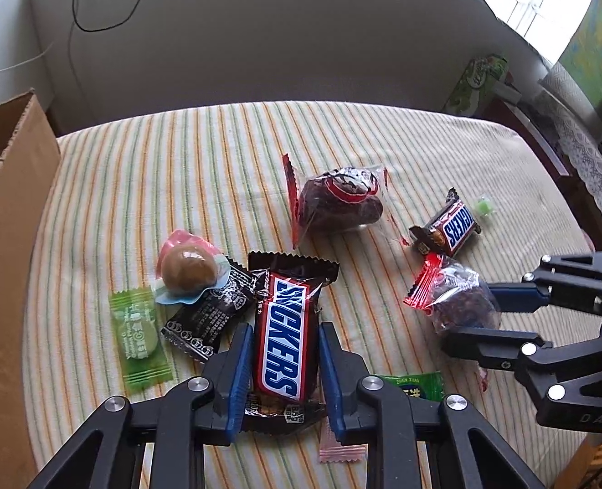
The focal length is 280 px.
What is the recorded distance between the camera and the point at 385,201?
0.180 metres

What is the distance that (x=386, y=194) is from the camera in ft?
0.607

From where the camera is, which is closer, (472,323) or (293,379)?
(293,379)

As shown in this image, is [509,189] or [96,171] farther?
[509,189]

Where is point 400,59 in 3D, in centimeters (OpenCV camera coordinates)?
(26.7, -48.5, 58.2)

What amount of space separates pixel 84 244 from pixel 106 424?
11.8 centimetres

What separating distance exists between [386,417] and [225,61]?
633 mm

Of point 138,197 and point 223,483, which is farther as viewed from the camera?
point 138,197

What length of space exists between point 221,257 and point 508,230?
0.807 feet

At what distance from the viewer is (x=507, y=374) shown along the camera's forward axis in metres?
0.140

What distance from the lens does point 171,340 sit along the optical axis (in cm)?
11.3

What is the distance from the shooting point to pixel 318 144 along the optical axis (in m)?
0.201

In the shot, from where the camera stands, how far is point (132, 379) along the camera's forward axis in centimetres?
10.2

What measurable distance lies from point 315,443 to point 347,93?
0.751 metres

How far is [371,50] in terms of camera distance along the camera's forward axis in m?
0.547

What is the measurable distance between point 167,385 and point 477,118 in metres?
0.959

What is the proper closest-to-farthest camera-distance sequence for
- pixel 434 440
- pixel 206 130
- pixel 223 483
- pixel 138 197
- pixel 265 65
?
pixel 434 440 < pixel 223 483 < pixel 138 197 < pixel 206 130 < pixel 265 65

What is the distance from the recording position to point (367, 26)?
481 mm

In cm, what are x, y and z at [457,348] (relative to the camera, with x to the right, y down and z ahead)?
(8.0, 5.1, 11.9)

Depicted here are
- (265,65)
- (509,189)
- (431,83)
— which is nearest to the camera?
(509,189)

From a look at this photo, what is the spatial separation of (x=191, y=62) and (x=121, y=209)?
0.491 metres

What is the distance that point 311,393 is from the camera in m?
0.101

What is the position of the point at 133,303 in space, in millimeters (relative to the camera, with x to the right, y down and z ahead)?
(-81, 28, 116)
